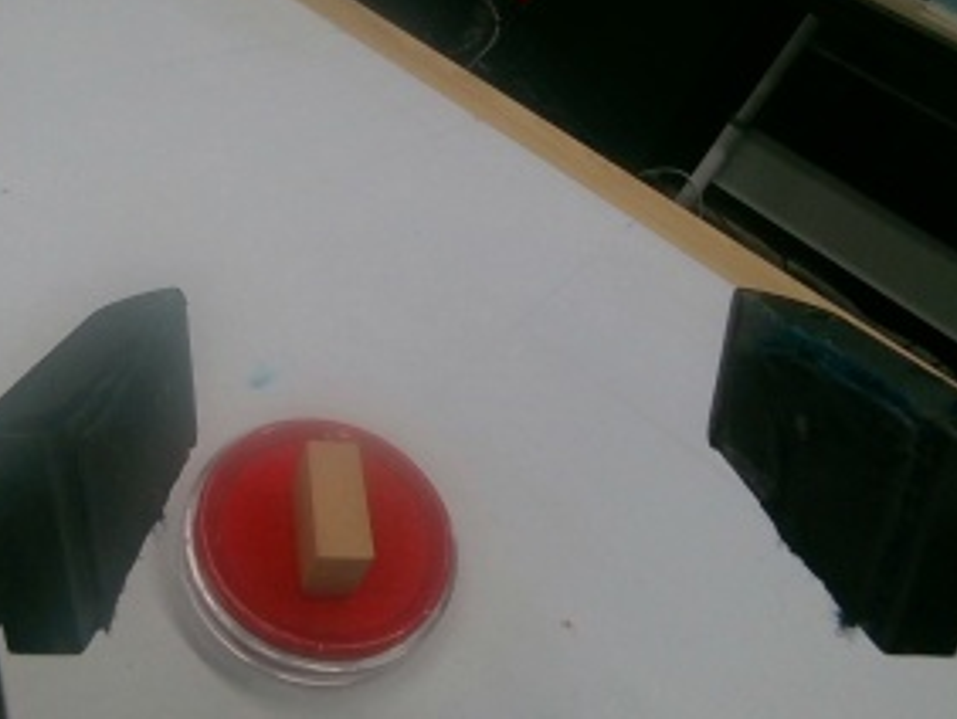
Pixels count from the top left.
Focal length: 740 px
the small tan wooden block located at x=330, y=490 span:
1.6in
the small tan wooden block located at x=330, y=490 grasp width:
0.8in
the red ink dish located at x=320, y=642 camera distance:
7.4in
